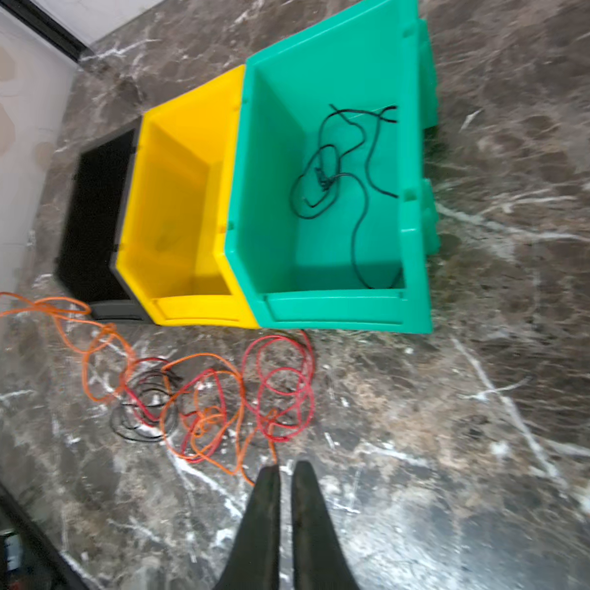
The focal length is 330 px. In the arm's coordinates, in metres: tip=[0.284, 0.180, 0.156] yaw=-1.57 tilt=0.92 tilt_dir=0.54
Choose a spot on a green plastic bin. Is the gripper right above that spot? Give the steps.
Green plastic bin: pixel (360, 62)
Where the gripper would land: (408, 433)
Gap right in the image ≈ 0.005 m (as if seen from straight overhead; perspective puts the point's pixel left of the landing spot)
Gap up in the image ≈ 0.224 m
Image right, in the arm's axes = (cos(yaw), sin(yaw)) = (cos(-1.57), sin(-1.57)) = (0.001, -1.000)
Image up, in the arm's axes = (-sin(yaw), cos(yaw)) = (1.000, 0.001)
Move = gap right × image right + gap up × image up = 0.005 × (0.001, -1.000) + 0.224 × (1.000, 0.001) = (0.224, -0.005) m
Goal = tip + move = (0.284, 0.180) + (0.224, -0.005) = (0.508, 0.175) m
Distance to move = √(0.224² + (-0.005)²) = 0.224 m
Lined up (within 0.02 m)? 0.224 ≥ 0.02, so no
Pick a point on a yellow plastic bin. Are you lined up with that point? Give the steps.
Yellow plastic bin: pixel (169, 263)
Where the gripper would land: (408, 433)
Gap right in the image ≈ -0.196 m
Gap up in the image ≈ 0.135 m
Image right, in the arm's axes = (cos(yaw), sin(yaw)) = (cos(-1.57), sin(-1.57)) = (0.001, -1.000)
Image up, in the arm's axes = (-sin(yaw), cos(yaw)) = (1.000, 0.001)
Move = gap right × image right + gap up × image up = -0.196 × (0.001, -1.000) + 0.135 × (1.000, 0.001) = (0.135, 0.196) m
Goal = tip + move = (0.284, 0.180) + (0.135, 0.196) = (0.419, 0.376) m
Distance to move = √(0.135² + 0.196²) = 0.238 m
Lined up (within 0.02 m)? 0.238 ≥ 0.02, so no
